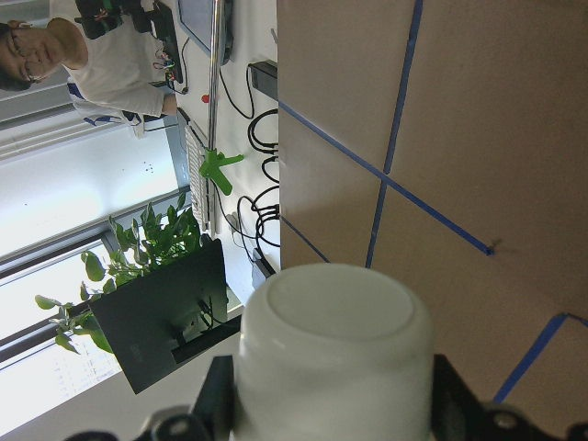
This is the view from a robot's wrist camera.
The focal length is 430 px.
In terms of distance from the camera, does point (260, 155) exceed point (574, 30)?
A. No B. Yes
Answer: B. Yes
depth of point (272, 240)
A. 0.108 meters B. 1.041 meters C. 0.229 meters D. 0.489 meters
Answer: B. 1.041 meters
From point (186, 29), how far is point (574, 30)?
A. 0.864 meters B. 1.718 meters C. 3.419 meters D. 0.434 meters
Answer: A. 0.864 meters
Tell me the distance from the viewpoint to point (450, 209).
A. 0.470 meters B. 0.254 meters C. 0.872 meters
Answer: A. 0.470 meters
